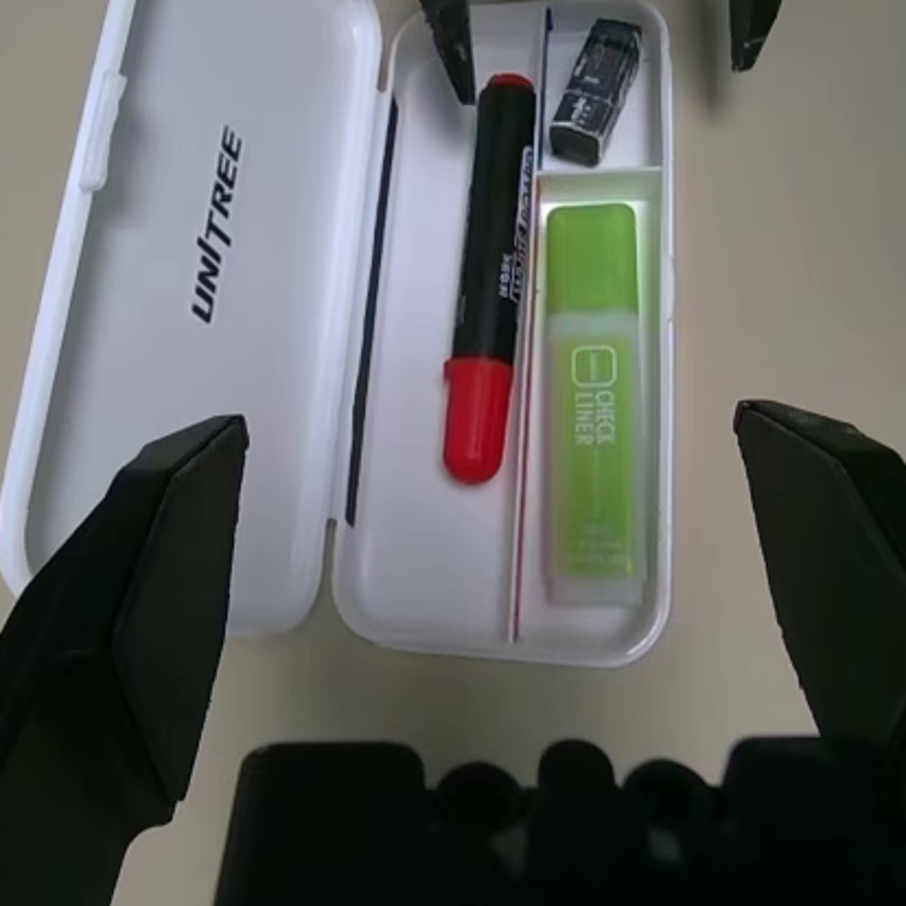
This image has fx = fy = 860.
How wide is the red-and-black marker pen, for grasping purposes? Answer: 1.8 cm
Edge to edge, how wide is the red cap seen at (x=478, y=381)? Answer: 1.6 cm
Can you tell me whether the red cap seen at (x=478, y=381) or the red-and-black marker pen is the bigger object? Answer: the red-and-black marker pen
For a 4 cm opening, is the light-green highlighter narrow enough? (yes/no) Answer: yes
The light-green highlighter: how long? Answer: 11.1 cm
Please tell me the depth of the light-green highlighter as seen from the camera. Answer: 22.5 cm
